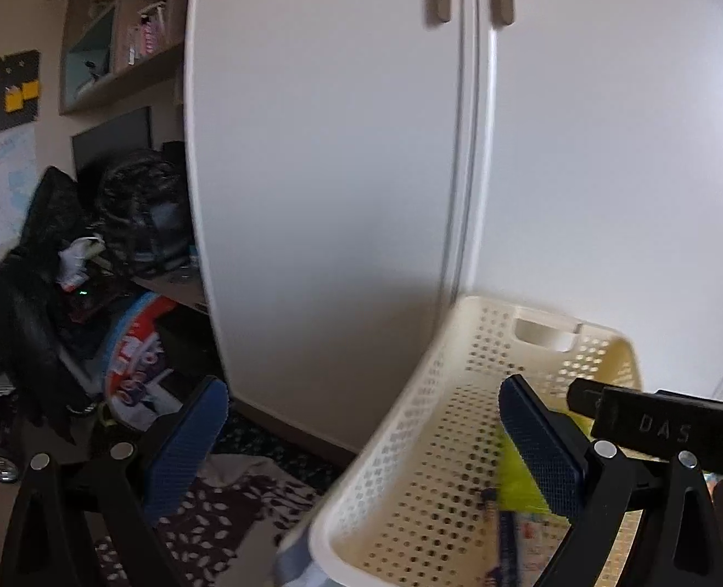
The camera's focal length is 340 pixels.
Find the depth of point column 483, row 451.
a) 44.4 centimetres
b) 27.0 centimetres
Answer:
b
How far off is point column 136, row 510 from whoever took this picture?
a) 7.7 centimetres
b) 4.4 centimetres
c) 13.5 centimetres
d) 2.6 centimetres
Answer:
b
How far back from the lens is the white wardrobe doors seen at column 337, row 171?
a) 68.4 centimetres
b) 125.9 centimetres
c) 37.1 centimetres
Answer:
c
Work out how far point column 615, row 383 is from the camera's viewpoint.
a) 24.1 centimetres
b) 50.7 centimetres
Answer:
a
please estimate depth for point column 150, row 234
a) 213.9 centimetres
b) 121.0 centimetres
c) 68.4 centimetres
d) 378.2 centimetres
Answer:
c
